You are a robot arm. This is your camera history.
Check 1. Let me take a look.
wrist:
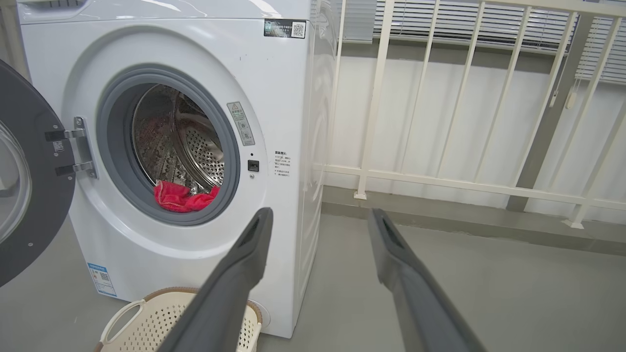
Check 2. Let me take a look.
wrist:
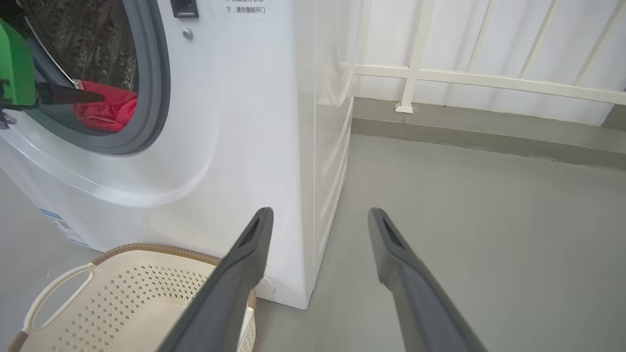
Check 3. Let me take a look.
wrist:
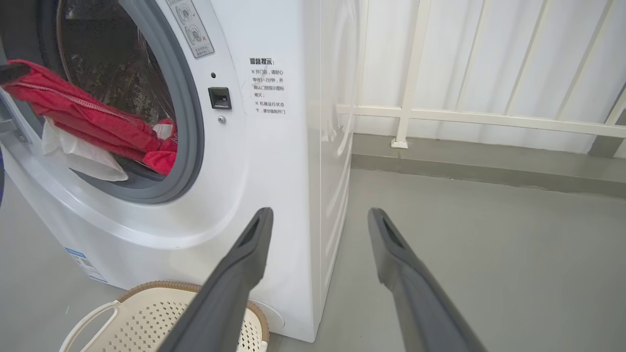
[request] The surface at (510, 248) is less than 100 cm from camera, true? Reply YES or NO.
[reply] YES
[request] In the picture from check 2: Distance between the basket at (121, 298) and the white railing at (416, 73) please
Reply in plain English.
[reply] Between the basket at (121, 298) and the white railing at (416, 73), the distance is 115.6 cm.
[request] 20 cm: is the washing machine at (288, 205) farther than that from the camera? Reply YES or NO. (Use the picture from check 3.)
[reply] YES
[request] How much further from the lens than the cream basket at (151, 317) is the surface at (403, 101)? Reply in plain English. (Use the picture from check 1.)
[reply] Subtracting the depth of the cream basket at (151, 317) from that of the surface at (403, 101) gives 75.1 cm.
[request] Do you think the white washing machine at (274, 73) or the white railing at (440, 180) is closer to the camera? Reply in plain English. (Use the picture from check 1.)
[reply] In the depth comparison of the white washing machine at (274, 73) and the white railing at (440, 180), the closer one is the white washing machine.
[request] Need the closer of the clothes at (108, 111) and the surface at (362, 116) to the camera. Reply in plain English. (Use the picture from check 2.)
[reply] Looking at the clothes at (108, 111) and the surface at (362, 116), the camera sits closer to the clothes at (108, 111).
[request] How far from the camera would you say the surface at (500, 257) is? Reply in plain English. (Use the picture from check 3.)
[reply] The camera sees the surface at (500, 257) at a depth of 66.1 cm.
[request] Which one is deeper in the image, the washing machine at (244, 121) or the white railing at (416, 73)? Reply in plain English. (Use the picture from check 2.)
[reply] Of the white railing at (416, 73) and the washing machine at (244, 121), the more distant from the viewpoint is the white railing.
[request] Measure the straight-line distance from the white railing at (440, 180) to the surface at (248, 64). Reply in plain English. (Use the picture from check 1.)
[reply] The straight-line distance between the white railing at (440, 180) and the surface at (248, 64) is 121.9 cm.
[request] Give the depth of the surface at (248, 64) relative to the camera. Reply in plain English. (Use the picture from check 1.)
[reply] The depth of the surface at (248, 64) is 38.8 cm.
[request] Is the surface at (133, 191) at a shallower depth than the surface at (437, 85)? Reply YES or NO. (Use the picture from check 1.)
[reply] YES
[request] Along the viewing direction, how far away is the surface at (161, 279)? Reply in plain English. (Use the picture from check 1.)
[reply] The distance from the camera to the surface at (161, 279) is 60.5 cm.
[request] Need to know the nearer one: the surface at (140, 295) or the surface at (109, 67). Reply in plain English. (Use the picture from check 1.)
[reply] Of the two, the surface at (140, 295) and the surface at (109, 67), the one nearest the camera is the surface at (109, 67).
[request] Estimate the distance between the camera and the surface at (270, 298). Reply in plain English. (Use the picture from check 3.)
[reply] Measured from the camera, the surface at (270, 298) is 40.2 cm away.
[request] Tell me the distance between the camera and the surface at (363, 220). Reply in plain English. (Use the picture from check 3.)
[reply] From where the picture was taken, the surface at (363, 220) is about 79.9 cm away.
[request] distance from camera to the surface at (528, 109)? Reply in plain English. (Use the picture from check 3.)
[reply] The surface at (528, 109) lies at roughly 96.8 cm from the camera.
